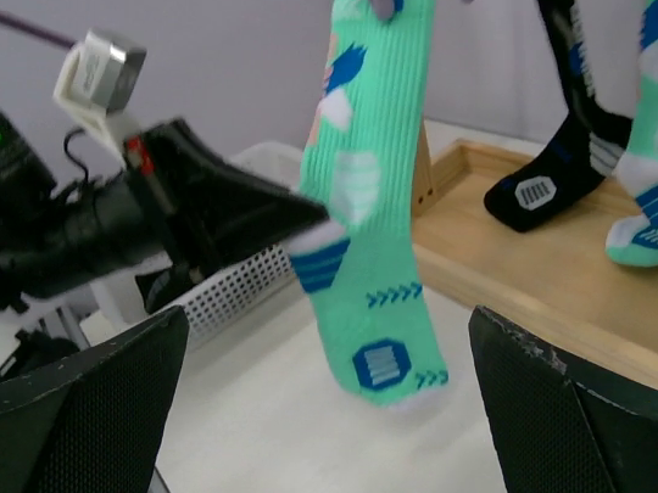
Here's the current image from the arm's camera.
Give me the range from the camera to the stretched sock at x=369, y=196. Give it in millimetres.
340mm
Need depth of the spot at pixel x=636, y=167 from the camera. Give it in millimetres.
453mm
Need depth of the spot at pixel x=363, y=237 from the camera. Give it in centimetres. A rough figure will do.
34cm
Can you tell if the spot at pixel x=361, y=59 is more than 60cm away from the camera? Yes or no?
no
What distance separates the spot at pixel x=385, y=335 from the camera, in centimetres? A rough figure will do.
37cm
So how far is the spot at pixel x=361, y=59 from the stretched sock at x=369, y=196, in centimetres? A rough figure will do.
10cm
